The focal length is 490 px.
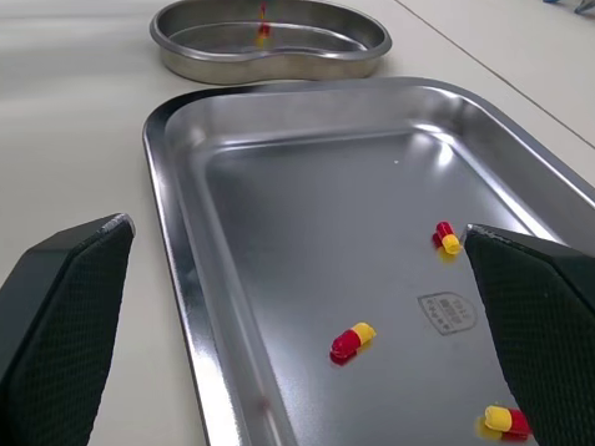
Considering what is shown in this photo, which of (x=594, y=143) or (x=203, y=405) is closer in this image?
(x=203, y=405)

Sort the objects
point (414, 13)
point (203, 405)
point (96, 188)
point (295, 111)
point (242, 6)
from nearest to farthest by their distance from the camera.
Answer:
point (203, 405)
point (96, 188)
point (295, 111)
point (242, 6)
point (414, 13)

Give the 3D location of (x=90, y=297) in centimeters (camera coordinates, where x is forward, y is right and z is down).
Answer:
(7.6, -3.3, 1.2)

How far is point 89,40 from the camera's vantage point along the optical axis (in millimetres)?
355

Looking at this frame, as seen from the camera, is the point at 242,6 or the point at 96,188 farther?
the point at 242,6

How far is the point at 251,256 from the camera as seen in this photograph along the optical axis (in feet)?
0.724

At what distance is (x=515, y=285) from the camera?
0.087m

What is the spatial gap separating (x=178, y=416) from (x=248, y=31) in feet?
1.045

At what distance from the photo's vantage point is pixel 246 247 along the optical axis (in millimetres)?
224

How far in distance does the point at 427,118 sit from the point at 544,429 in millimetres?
258

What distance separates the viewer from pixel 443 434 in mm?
176

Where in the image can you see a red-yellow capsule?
[353, 341]

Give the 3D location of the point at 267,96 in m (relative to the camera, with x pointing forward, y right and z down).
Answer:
(0.273, -0.017, -0.072)

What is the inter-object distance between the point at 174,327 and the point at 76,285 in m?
0.124

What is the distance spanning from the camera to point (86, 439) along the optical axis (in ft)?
0.247

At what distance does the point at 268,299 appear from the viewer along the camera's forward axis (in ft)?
0.673

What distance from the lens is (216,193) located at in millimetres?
247

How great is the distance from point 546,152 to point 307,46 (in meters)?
0.202
